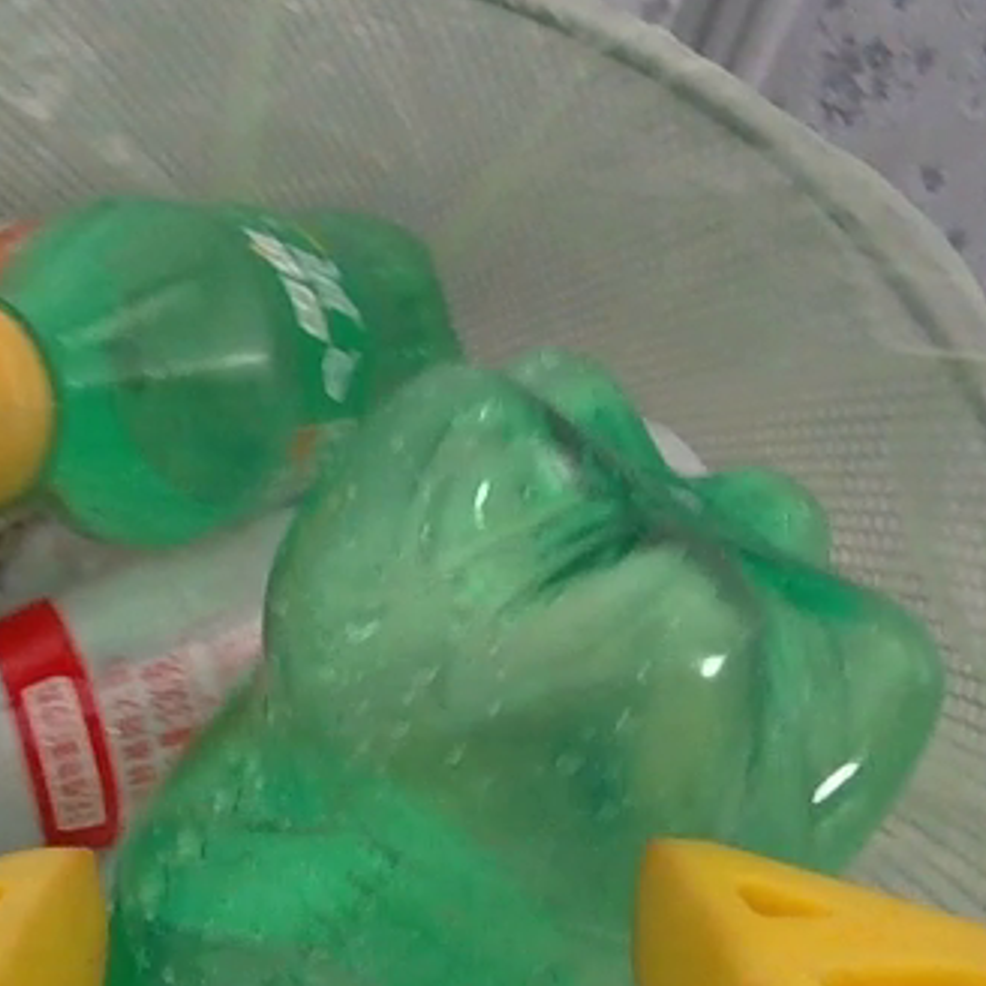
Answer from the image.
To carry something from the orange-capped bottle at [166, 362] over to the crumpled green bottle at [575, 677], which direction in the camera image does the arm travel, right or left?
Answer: right
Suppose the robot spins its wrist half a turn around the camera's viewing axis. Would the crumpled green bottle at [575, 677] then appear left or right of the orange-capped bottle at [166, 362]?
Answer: left
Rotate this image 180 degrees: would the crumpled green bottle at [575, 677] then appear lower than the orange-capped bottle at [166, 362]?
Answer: no
